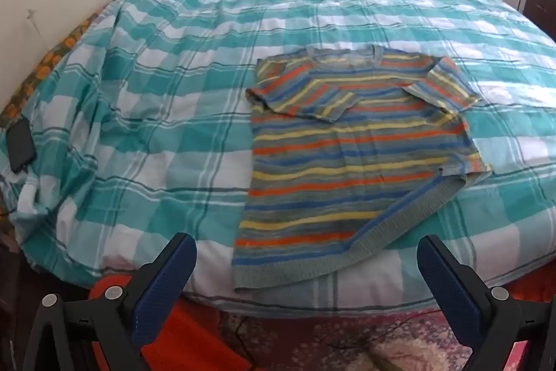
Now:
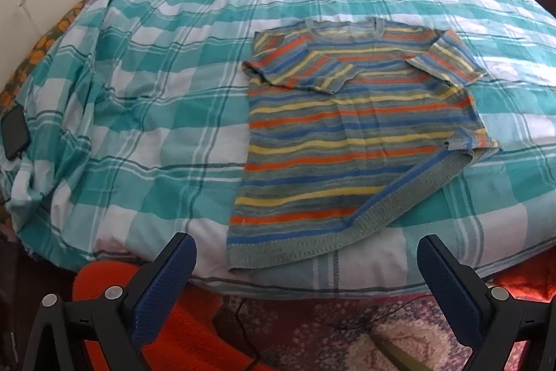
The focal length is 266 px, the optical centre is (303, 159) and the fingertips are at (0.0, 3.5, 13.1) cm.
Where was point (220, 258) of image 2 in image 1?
[225, 278]
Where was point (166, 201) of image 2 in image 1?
[172, 222]
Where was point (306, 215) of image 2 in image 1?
[307, 239]
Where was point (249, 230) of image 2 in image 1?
[253, 252]
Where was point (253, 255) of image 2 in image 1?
[257, 276]
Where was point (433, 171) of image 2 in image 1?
[428, 196]
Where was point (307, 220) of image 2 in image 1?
[308, 243]
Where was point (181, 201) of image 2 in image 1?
[187, 223]
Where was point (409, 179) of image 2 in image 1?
[405, 204]
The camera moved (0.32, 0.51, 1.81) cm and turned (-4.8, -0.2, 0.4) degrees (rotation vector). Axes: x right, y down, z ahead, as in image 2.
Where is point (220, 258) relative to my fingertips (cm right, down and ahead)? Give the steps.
Match in image 1: (225, 278)
Lens distortion: too large to triangulate
Depth ≈ 26.8 cm
Right of the camera ≈ -9.2 cm
Down from the camera ≈ 10.9 cm
Offset = (right, down, depth) - fingertips = (-9.2, 10.9, 26.8) - (0.0, 3.5, 13.1) = (-9.2, 7.4, 13.7) cm
Is that point where the fingertips would close? no
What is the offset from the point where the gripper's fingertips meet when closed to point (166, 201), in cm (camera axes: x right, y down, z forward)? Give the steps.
Match in image 1: (172, 222)
Lens distortion: significant, but it mostly cancels in the depth
Corrected for the turn = (172, 222) rotated by (4.8, 0.2, -0.4) degrees = (176, 200)
Shift in x = 176 - 166 = 10 px
Pixels from centre = 176 - 303 = -127 px
Depth = (focal length * move right - pixels from centre * move ahead) / shift = (266 * 0.32 - (-127) * 1.81) / 10 = (85.12 - (-229.87)) / 10 = 314.99 / 10 = 31.5 cm
Right of the camera ≈ -18.2 cm
Down from the camera ≈ 5.5 cm
Offset = (right, down, depth) - fingertips = (-18.2, 5.5, 31.5) - (0.0, 3.5, 13.1) = (-18.2, 2.0, 18.4) cm
Is that point where the fingertips would close? no
